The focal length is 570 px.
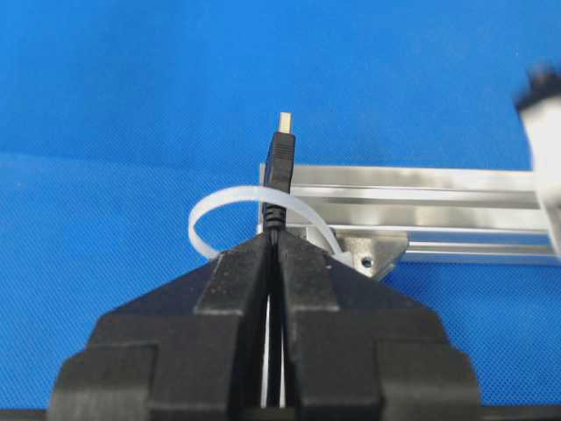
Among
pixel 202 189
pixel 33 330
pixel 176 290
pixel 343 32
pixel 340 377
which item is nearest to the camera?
pixel 340 377

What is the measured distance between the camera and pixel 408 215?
218 mm

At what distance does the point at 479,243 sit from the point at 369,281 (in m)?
0.13

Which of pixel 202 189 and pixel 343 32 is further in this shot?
pixel 343 32

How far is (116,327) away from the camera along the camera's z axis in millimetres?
85

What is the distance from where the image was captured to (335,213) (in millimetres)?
217

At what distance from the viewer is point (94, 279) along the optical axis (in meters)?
0.23

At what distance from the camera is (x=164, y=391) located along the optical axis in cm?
7.7

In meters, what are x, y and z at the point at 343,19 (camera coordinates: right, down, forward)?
(0.037, -0.111, 0.317)

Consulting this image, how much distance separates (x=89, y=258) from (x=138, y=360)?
6.69 inches

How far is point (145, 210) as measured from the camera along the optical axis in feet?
0.82

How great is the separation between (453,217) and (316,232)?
0.05m

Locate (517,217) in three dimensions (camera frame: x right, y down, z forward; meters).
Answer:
(0.092, 0.000, 0.218)

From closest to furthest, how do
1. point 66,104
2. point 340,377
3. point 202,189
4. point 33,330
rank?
1. point 340,377
2. point 33,330
3. point 202,189
4. point 66,104

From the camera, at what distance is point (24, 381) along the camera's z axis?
8.33 inches

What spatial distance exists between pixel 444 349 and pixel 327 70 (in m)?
0.24

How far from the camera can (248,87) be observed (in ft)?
0.95

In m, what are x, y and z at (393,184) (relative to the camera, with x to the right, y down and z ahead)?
(0.046, -0.013, 0.224)

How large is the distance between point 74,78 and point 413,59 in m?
0.18

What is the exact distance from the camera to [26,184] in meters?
0.26

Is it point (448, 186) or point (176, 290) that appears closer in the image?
point (176, 290)

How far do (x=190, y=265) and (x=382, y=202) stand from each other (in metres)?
0.08

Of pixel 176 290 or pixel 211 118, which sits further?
pixel 211 118
